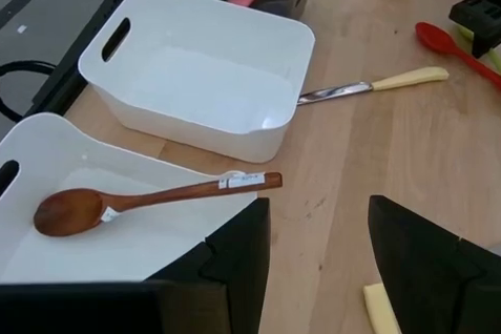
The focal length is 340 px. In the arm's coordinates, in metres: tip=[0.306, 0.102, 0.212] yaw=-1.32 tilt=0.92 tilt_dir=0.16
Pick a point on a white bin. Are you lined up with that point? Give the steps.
White bin: at (9, 239)
Going straight down, the gripper lands at: (267, 304)
Error right in the image: about -0.213 m
Error up in the image: about 0.040 m
Image right, in the arm's axes = (cos(yaw), sin(yaw)) = (cos(-1.32), sin(-1.32)) = (0.248, -0.969)
Image up, in the arm's axes = (-sin(yaw), cos(yaw)) = (0.969, 0.248)
Move = error right * image right + error up * image up = -0.213 * (0.248, -0.969) + 0.040 * (0.969, 0.248) = (-0.014, 0.216) m
Target = tip + move = (0.306, 0.102) + (-0.014, 0.216) = (0.292, 0.318) m
Distance to move = sqrt((-0.014)^2 + 0.216^2) = 0.216 m
Lined up (within 0.02 m)? 0.216 >= 0.02, so no
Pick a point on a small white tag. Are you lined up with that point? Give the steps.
Small white tag: at (243, 179)
Going straight down, the gripper lands at: (267, 304)
Error right in the image: about -0.027 m
Error up in the image: about 0.072 m
Image right, in the arm's axes = (cos(yaw), sin(yaw)) = (cos(-1.32), sin(-1.32)) = (0.248, -0.969)
Image up, in the arm's axes = (-sin(yaw), cos(yaw)) = (0.969, 0.248)
Move = error right * image right + error up * image up = -0.027 * (0.248, -0.969) + 0.072 * (0.969, 0.248) = (0.063, 0.044) m
Target = tip + move = (0.306, 0.102) + (0.063, 0.044) = (0.369, 0.146) m
Distance to move = sqrt(0.063^2 + 0.044^2) = 0.077 m
Lined up (within 0.02 m)? 0.077 >= 0.02, so no
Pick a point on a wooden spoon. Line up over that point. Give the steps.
Wooden spoon: at (146, 200)
Going straight down, the gripper lands at: (267, 304)
Error right in the image: about -0.104 m
Error up in the image: about 0.069 m
Image right, in the arm's axes = (cos(yaw), sin(yaw)) = (cos(-1.32), sin(-1.32)) = (0.248, -0.969)
Image up, in the arm's axes = (-sin(yaw), cos(yaw)) = (0.969, 0.248)
Move = error right * image right + error up * image up = -0.104 * (0.248, -0.969) + 0.069 * (0.969, 0.248) = (0.041, 0.118) m
Target = tip + move = (0.306, 0.102) + (0.041, 0.118) = (0.347, 0.220) m
Distance to move = sqrt(0.041^2 + 0.118^2) = 0.125 m
Lined up already (within 0.02 m)? 0.125 >= 0.02, so no
